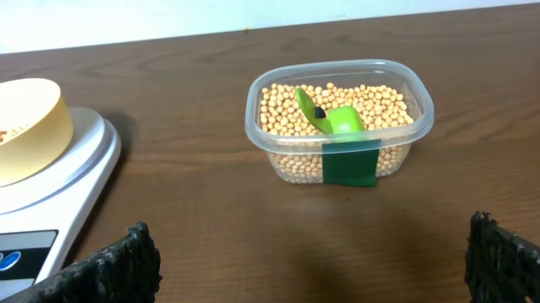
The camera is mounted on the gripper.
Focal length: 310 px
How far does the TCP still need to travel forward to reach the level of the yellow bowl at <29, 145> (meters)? 0.16 m along the approach axis.
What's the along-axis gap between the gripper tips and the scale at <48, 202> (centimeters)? Roughly 16 cm.
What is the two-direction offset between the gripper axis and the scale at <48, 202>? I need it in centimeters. Move 23 cm to the left and 9 cm down.
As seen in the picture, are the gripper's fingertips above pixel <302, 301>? Yes.
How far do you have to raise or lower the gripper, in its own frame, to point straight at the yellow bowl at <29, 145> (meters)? You'd move 0.04 m down.
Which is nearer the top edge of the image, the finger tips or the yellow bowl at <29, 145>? The yellow bowl at <29, 145> is closer to the top edge than the finger tips.
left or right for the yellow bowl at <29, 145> left
